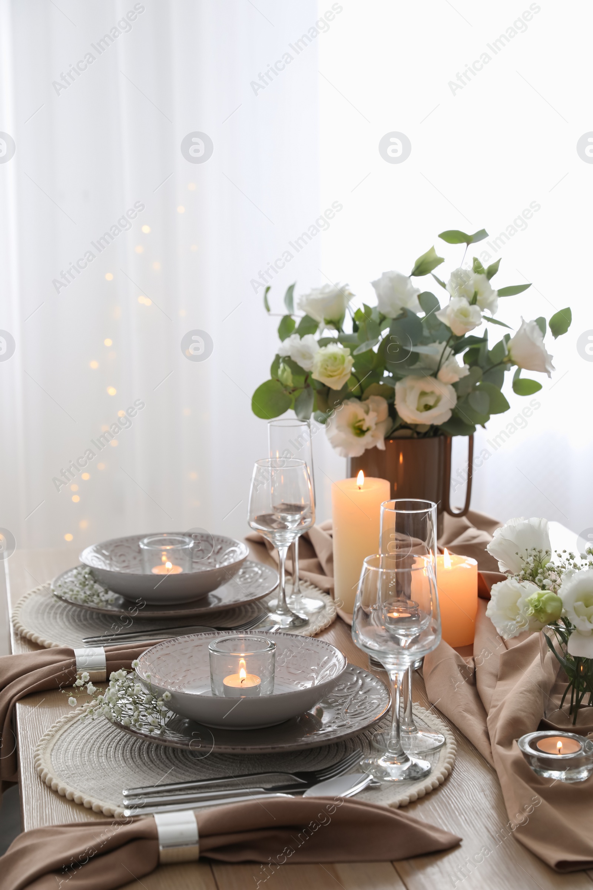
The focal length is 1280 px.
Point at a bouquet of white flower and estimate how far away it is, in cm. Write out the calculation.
Location: (404, 355)
Endpoints: (254, 392), (569, 323)
Size in the image = √((569 − 254)² + (392 − 323)²) = 322 px
Real size ≈ 41.3 cm
Depth = focal length × real size / size in the image = 1280 × 41.3 / 322 = 164.2 cm
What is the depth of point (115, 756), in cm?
113.8
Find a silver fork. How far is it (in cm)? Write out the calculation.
Location: (218, 784)
Endpoints: (123, 798), (357, 763)
Size in the image = √((357 − 123)² + (798 − 763)²) = 237 px
Real size ≈ 19.9 cm
Depth = focal length × real size / size in the image = 1280 × 19.9 / 237 = 107.5 cm
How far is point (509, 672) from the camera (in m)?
1.277
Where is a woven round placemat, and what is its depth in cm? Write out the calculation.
Location: (141, 762)
Endpoints: (35, 762), (454, 758)
Size in the image = √((454 − 35)² + (762 − 758)²) = 419 px
Real size ≈ 36.9 cm
Depth = focal length × real size / size in the image = 1280 × 36.9 / 419 = 112.7 cm
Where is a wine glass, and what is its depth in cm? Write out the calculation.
Location: (423, 546)
Endpoints: (407, 498), (418, 753)
Size in the image = √((418 − 407)² + (753 − 498)²) = 255 px
Real size ≈ 23.3 cm
Depth = focal length × real size / size in the image = 1280 × 23.3 / 255 = 117.0 cm
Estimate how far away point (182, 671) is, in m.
1.240
